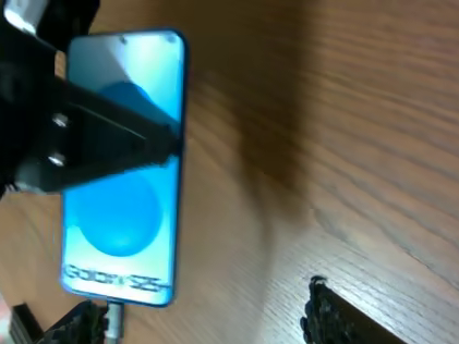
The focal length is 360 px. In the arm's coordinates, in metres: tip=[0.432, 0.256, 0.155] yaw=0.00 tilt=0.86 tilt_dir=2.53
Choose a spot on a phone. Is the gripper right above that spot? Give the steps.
Phone: pixel (120, 216)
Spot straight below the gripper: (377, 258)
Offset right in the picture ≈ -0.106 m
Offset up in the picture ≈ 0.024 m
Picture right, in the arm's axes = (cos(yaw), sin(yaw)) = (cos(0.00), sin(0.00)) = (1.000, 0.000)
Picture up, in the arm's axes = (-sin(yaw), cos(yaw)) = (0.000, 1.000)
Move = offset right · picture right + offset up · picture up = -0.106 · (1.000, 0.000) + 0.024 · (0.000, 1.000) = (-0.106, 0.024) m
Target = tip + move = (0.432, 0.256) + (-0.106, 0.024) = (0.326, 0.280) m
Distance to move = √((-0.106)² + 0.024²) = 0.109 m
Lined up (within 0.02 m)? 0.109 ≥ 0.02, so no
